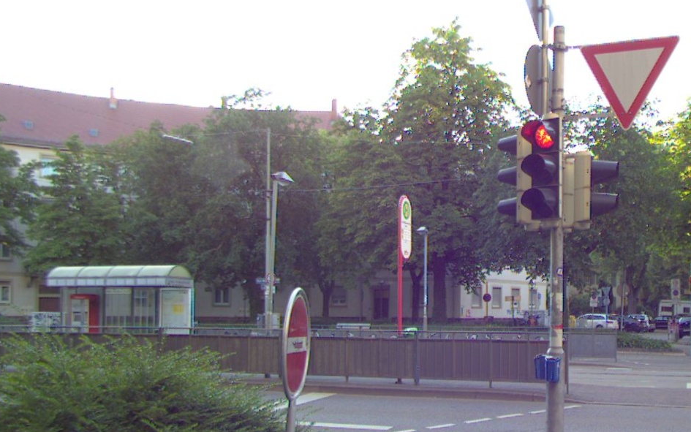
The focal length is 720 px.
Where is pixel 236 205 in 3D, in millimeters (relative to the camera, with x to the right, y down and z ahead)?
(-5427, -472, 39112)

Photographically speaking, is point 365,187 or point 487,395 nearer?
point 487,395

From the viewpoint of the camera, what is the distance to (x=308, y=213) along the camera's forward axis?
44.9m

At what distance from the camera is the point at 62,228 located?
145 feet

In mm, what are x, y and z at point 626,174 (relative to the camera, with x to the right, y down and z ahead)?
(11251, -1718, 27868)

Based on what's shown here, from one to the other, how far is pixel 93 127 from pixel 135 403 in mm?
60246

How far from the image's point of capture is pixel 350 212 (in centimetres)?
3738

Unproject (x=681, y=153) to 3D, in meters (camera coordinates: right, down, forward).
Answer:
(15.97, -2.99, 32.78)

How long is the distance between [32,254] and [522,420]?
38652 mm

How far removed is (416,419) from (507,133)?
487cm

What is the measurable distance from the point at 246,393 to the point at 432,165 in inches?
1250

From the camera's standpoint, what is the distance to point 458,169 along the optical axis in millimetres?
36377

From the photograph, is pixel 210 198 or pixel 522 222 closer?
pixel 522 222

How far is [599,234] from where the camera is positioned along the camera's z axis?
30694mm

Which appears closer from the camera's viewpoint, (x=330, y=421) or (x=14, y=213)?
(x=330, y=421)

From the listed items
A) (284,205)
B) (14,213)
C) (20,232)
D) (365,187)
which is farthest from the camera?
(14,213)

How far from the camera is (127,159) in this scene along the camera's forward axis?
52846mm

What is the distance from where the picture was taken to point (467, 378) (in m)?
13.5

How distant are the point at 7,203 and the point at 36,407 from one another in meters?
49.8

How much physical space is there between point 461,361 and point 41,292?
51.4 metres

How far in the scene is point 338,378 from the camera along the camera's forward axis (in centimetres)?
1369

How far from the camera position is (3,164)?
51330mm

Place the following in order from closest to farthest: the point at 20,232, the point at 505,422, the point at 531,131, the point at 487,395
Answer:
the point at 531,131 → the point at 505,422 → the point at 487,395 → the point at 20,232
